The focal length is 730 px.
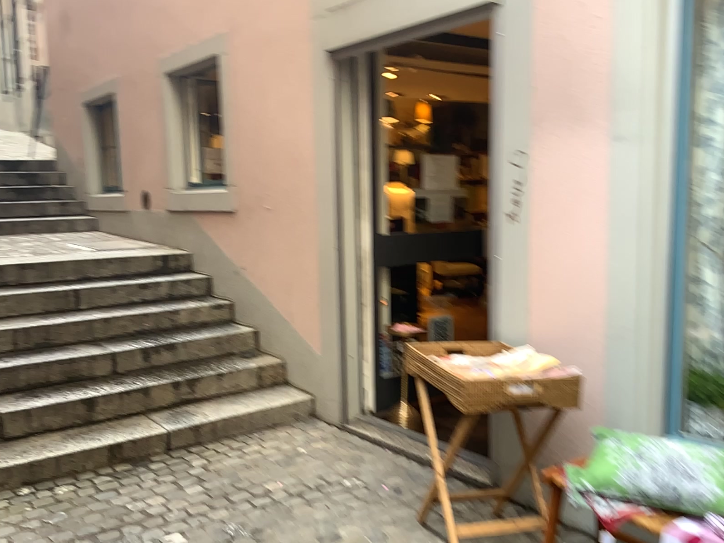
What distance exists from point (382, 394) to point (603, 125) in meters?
2.11

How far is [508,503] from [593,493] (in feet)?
3.09

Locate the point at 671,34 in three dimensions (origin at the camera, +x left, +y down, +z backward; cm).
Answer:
(-109, -83, -263)

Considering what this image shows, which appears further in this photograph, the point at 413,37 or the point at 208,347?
the point at 208,347

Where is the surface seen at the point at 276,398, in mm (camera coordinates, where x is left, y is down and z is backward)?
(511, 762, -4338)

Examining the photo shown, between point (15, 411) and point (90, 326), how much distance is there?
90cm

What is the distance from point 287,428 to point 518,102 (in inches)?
91.3

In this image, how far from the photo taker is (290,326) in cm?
469

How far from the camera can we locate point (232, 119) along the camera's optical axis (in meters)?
4.95

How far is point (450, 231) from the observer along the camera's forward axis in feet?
16.0

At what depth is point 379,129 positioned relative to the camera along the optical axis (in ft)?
13.7

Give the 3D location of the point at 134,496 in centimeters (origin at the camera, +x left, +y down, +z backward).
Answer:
(106, 105, -332)

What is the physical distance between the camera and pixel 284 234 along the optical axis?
15.3 feet

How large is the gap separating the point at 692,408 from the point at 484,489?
1.00m

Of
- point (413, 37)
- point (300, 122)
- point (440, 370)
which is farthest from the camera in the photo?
point (300, 122)

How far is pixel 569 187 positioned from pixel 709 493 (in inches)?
50.6

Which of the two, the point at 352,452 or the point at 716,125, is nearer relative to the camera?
the point at 716,125

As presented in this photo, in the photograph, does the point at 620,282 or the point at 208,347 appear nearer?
the point at 620,282

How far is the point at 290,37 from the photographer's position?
14.6 feet

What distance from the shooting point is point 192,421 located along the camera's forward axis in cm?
398

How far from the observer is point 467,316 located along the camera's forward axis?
4.70 meters

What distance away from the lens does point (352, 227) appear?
4.20 meters

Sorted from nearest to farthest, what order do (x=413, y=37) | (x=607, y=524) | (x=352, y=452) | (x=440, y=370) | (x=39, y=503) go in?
(x=607, y=524), (x=440, y=370), (x=39, y=503), (x=413, y=37), (x=352, y=452)
